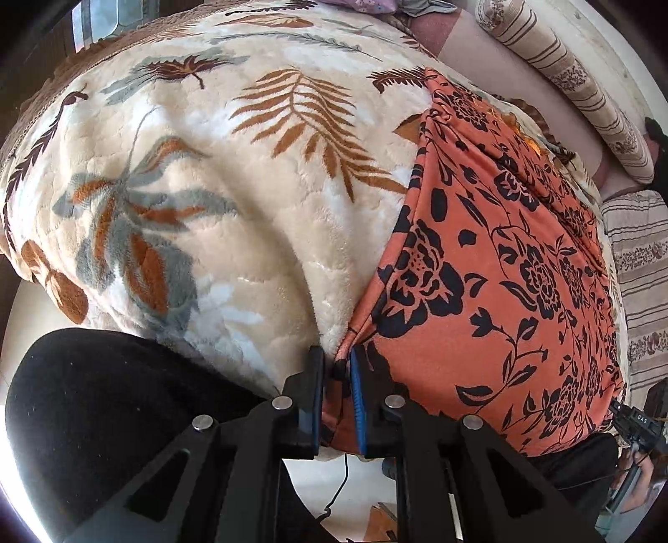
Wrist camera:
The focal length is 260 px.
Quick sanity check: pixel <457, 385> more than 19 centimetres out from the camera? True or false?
false
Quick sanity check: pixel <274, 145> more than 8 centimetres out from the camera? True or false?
true
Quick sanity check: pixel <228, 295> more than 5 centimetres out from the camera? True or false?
true
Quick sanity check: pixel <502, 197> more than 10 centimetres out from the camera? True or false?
true
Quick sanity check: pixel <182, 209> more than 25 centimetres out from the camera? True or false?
false
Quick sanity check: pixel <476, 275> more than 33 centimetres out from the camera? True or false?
false
